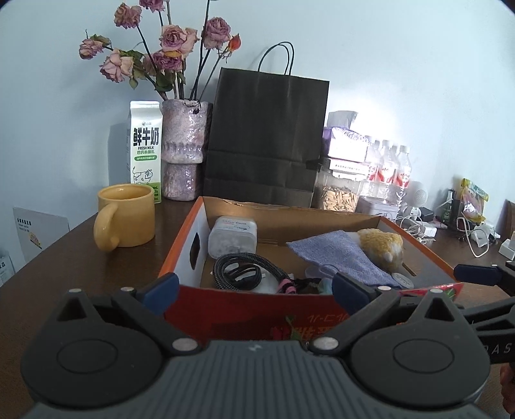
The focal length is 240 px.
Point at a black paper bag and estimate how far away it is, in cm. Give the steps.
Location: (267, 122)
Edges: (210, 130), (321, 145)
Size in the image = √((321 - 210)² + (145 - 130)²) = 112 px
Actual size ≈ 25.1 cm
Distance from the camera = focal length · actual size / size in the image = 240 · 25.1 / 112 = 53.8 cm
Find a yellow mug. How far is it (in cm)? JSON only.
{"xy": [126, 217], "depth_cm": 30.8}
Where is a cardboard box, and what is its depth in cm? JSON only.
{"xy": [208, 313], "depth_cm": 17.1}
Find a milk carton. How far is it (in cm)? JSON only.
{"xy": [145, 117], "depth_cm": 44.4}
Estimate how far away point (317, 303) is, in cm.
17.3
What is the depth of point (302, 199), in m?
0.556
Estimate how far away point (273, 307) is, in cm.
17.1
